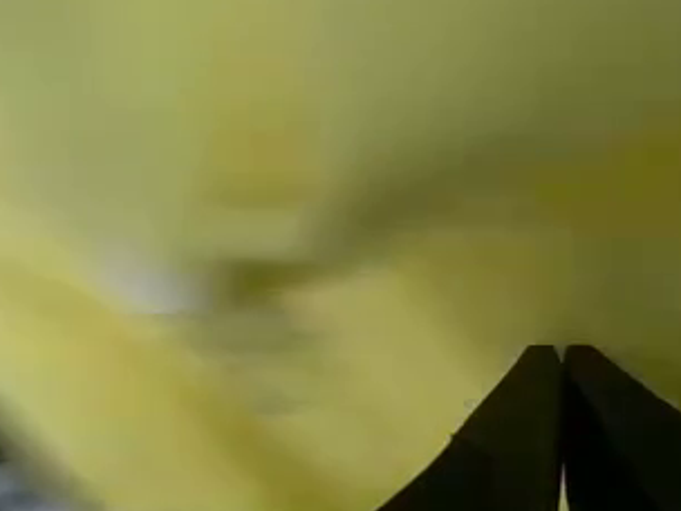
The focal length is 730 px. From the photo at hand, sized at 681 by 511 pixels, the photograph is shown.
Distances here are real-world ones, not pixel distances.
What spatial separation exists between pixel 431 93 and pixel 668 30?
3.3 cm

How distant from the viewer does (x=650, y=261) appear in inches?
3.78

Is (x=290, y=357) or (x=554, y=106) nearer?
(x=554, y=106)

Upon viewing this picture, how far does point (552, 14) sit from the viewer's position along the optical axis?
0.088 metres

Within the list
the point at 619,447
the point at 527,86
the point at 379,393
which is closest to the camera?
the point at 619,447

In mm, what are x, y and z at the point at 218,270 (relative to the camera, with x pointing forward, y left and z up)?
(136, 21, -3)

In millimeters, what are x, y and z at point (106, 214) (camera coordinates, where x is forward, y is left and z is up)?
(143, 42, 8)

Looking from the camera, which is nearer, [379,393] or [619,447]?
[619,447]

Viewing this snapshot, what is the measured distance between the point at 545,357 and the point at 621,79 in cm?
3.8

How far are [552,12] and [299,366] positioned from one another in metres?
0.080

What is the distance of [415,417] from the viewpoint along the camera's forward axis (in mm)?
132

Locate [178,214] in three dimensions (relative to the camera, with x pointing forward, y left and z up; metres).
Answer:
(0.135, 0.028, 0.007)

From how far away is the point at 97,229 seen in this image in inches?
5.72

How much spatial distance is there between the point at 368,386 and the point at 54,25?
80 mm

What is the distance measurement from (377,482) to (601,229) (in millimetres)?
74

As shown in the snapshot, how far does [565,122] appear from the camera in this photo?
93mm

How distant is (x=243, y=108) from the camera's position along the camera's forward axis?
0.118 meters

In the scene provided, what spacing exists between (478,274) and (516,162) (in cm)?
2.0

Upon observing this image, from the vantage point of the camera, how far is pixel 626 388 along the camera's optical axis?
8.3 centimetres

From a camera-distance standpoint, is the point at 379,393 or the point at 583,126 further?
the point at 379,393

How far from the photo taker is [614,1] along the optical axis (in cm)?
8.3

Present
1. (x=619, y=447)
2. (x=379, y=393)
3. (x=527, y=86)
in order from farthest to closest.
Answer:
(x=379, y=393), (x=527, y=86), (x=619, y=447)

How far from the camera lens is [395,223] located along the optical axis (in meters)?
0.115
